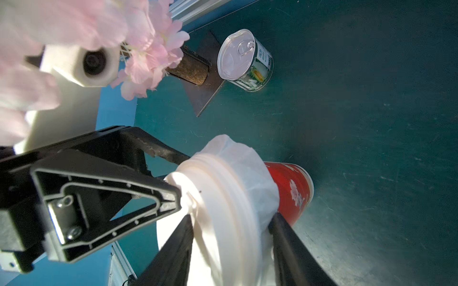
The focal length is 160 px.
The distance separating the lid at column 237, row 49 from the fingertips is 243 mm.
The distance separating the small can at column 245, row 61 from the fingertips is 219 mm.
